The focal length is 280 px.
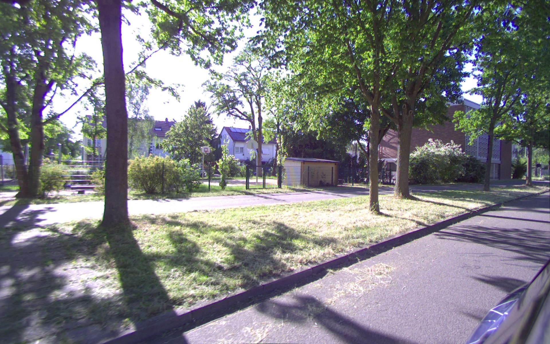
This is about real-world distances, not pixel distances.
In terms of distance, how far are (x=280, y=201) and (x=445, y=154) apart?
2602 centimetres

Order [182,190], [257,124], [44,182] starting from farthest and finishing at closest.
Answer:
[257,124] → [182,190] → [44,182]

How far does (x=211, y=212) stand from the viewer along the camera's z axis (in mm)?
8694

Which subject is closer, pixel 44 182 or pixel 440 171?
pixel 44 182

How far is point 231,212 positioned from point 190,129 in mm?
30127

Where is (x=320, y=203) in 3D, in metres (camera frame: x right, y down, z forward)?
(1.98, 1.32, 11.36)

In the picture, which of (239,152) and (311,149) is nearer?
(311,149)

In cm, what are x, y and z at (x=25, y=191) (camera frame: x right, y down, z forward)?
(-1050, 93, 1214)

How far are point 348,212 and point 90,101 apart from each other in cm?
3508

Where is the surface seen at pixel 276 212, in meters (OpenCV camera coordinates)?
(0.14, 1.28, 8.72)

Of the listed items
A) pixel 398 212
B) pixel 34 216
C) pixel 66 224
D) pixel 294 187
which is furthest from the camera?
pixel 294 187

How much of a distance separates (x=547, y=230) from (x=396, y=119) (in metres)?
7.03

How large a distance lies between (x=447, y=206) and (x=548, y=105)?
24.7m

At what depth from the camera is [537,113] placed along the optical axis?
2774 cm

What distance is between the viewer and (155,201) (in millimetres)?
11161

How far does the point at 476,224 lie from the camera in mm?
8274

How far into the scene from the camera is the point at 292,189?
17150 millimetres

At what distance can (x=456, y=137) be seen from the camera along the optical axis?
121 feet

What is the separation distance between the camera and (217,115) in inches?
1613

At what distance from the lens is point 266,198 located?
513 inches

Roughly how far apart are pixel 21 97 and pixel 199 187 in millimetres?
9611

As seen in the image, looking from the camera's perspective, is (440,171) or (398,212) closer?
(398,212)

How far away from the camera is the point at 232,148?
5727 cm
